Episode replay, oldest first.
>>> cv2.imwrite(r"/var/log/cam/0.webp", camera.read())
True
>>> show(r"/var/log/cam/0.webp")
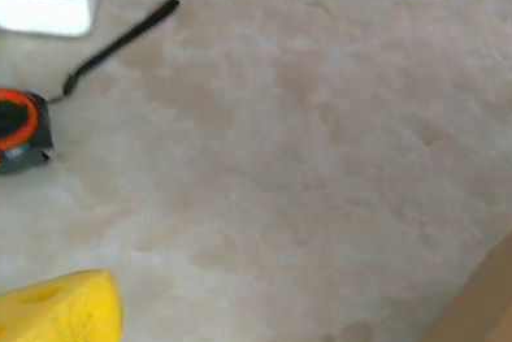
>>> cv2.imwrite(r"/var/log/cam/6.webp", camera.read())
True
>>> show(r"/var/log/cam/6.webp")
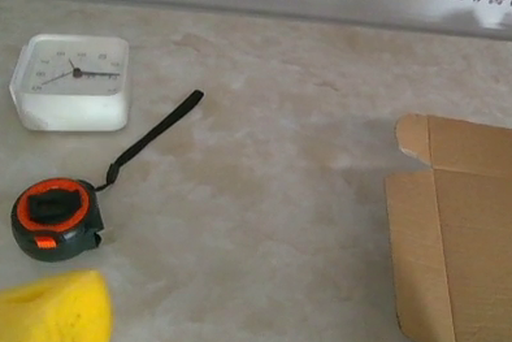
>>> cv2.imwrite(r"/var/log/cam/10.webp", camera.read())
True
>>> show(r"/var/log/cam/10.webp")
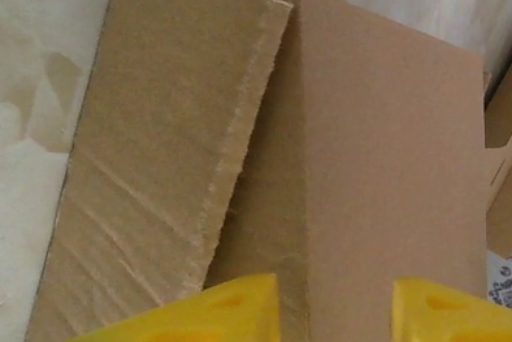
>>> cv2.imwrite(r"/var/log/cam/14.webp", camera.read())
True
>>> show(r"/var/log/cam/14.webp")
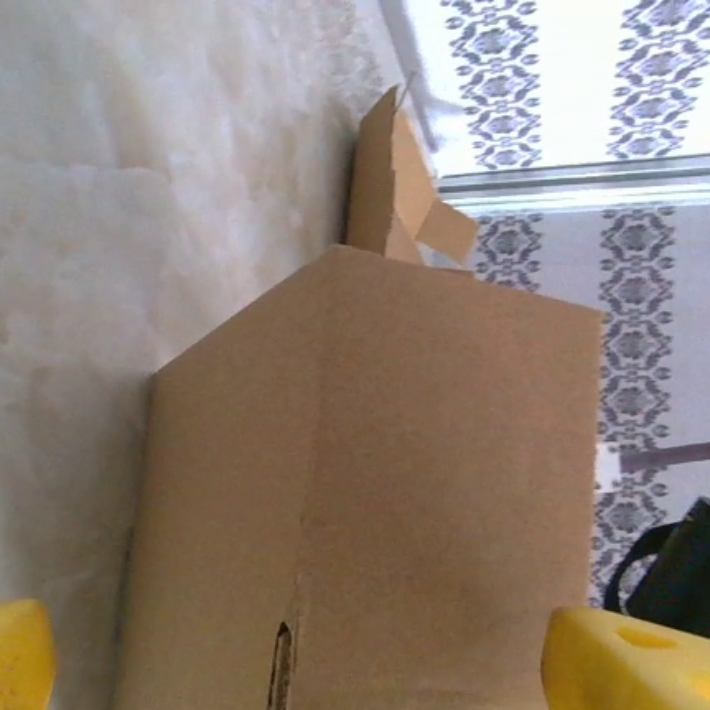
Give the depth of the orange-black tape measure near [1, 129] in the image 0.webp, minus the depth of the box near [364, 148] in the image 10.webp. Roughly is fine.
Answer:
20 cm
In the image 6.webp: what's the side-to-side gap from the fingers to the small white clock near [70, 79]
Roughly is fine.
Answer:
left: 22 cm
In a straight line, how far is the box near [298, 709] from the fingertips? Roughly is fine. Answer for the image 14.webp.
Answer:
around 1 cm
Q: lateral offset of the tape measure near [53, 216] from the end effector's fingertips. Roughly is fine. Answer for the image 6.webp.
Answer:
left: 19 cm
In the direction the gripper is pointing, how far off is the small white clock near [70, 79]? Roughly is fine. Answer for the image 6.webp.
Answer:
around 33 cm
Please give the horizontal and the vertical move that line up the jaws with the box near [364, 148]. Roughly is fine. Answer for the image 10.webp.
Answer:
right: 1 cm, then up: 1 cm
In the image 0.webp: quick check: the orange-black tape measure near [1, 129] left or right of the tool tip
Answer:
left
